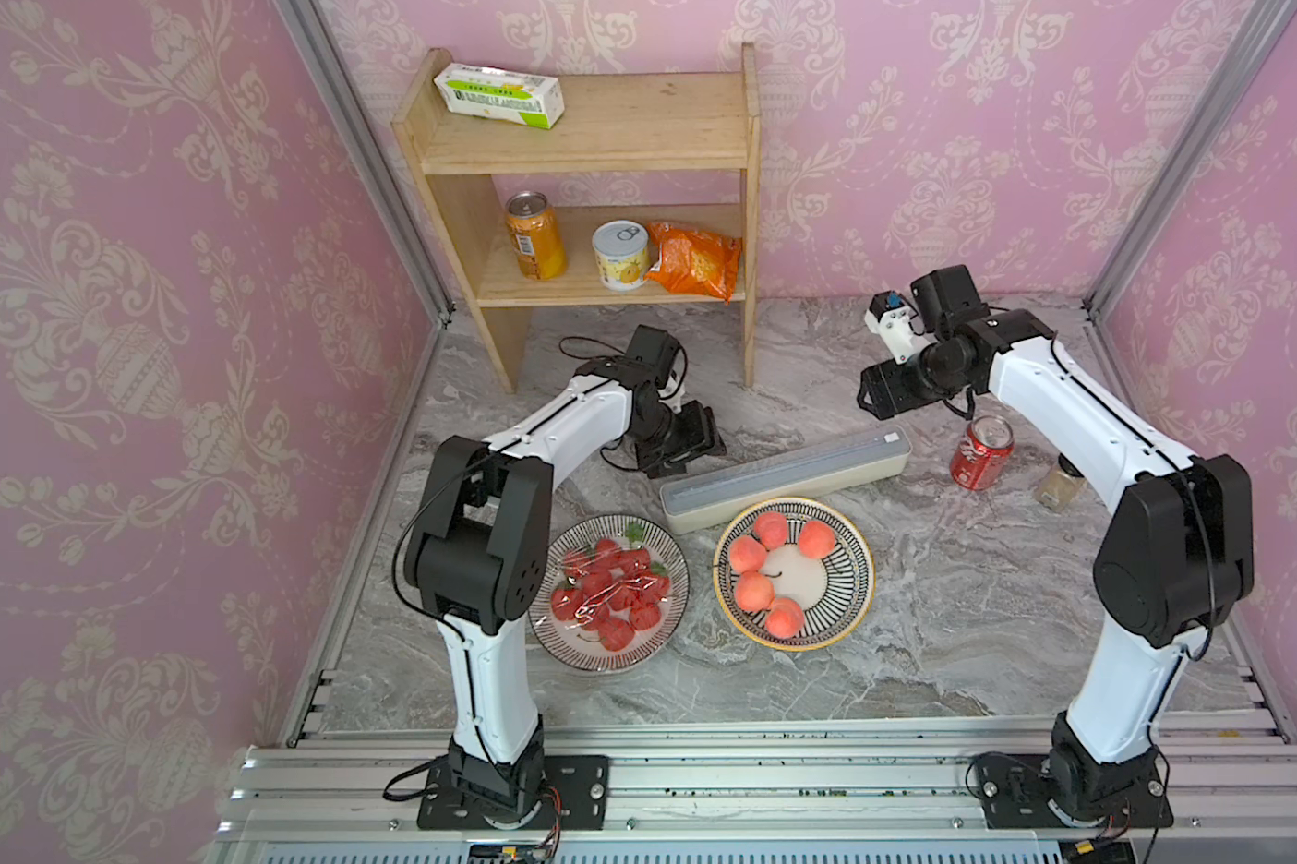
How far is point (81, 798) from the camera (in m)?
0.589
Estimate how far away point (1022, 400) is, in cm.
62.1
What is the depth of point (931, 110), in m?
0.973
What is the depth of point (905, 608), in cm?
88.2
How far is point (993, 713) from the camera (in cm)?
80.7
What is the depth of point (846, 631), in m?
0.841
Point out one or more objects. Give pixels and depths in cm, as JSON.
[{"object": "striped plate of peaches", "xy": [794, 574], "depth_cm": 90.6}, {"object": "patterned plate of strawberries", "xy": [621, 594], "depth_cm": 85.2}, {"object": "white yellow snack cup", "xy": [621, 246], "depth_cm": 92.5}, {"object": "white green carton box", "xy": [538, 100], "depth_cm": 79.0}, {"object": "orange drink can", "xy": [535, 230], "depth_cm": 88.5}, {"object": "wooden two-tier shelf", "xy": [678, 123], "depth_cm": 83.4}]
